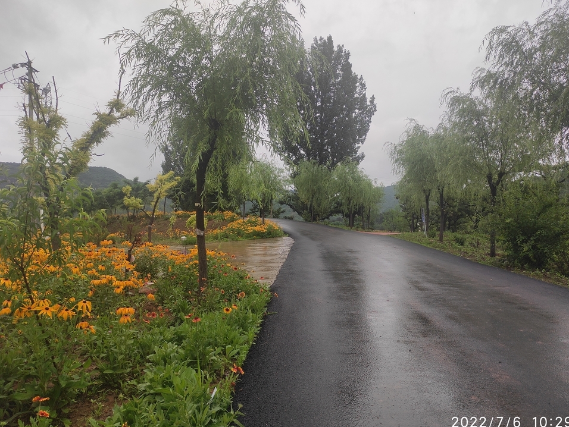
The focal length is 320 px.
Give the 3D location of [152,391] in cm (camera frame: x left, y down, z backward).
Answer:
(105, 142, -254)

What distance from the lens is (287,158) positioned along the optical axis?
5.60m

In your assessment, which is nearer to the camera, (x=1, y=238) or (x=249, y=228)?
(x=1, y=238)

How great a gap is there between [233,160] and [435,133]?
1379 centimetres

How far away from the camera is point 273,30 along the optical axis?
14.7 ft

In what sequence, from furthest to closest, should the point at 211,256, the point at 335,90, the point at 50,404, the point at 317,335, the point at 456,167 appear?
the point at 335,90 → the point at 456,167 → the point at 211,256 → the point at 317,335 → the point at 50,404

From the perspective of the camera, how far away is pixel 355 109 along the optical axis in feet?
112

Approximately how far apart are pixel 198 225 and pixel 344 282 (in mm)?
3567

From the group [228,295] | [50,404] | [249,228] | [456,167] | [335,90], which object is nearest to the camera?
[50,404]

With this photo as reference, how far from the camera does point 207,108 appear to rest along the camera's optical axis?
4542mm

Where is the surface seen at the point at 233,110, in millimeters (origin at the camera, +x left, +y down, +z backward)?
(693, -1391, -4367)

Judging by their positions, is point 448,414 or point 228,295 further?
point 228,295

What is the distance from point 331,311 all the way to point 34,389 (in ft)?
12.5

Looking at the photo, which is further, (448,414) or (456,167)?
(456,167)

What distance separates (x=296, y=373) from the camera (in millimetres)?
3179

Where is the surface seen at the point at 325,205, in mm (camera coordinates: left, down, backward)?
(-3959, -772, -31181)

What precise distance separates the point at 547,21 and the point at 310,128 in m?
26.1

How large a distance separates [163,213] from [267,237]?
1367cm

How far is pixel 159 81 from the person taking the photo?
4505 millimetres

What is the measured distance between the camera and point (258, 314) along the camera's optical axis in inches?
185

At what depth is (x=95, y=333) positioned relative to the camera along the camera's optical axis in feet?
10.3

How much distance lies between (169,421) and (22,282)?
2.14 meters

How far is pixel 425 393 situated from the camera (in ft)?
9.29
